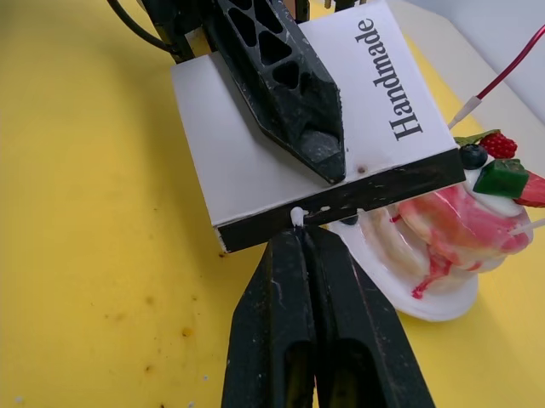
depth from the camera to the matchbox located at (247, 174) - 109 millimeters
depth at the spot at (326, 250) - 78 millimeters
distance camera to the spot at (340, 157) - 103 millimeters
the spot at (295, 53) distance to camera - 107 millimeters
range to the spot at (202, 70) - 120 millimeters
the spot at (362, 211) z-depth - 110 millimeters
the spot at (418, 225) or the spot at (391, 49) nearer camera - the spot at (391, 49)
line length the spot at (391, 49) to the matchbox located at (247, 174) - 67 millimeters
